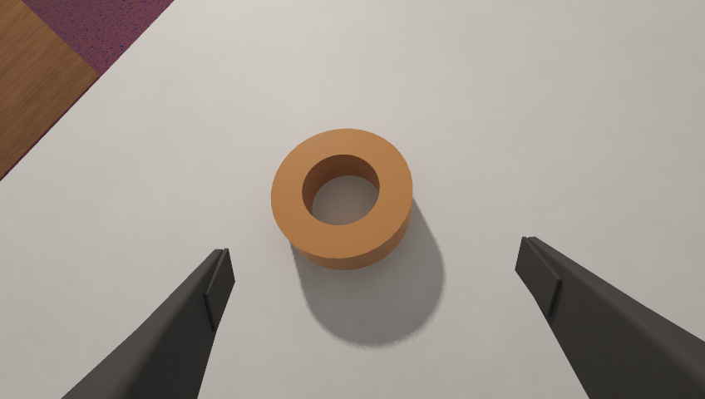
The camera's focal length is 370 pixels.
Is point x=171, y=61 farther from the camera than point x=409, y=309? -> yes
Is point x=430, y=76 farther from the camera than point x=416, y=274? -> yes
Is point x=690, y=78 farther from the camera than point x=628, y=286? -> yes
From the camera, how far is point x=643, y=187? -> around 15.4 centimetres
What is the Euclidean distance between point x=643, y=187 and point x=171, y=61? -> around 25.0 centimetres
